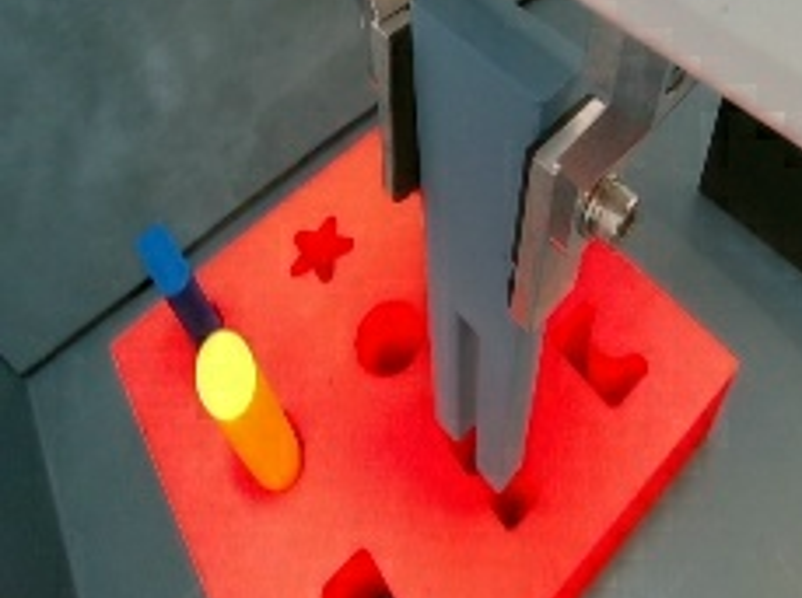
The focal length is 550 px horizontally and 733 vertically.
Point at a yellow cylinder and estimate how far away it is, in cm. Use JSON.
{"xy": [232, 386], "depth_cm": 21.6}
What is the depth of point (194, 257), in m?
0.39
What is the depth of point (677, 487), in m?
0.28
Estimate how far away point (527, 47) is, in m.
0.11
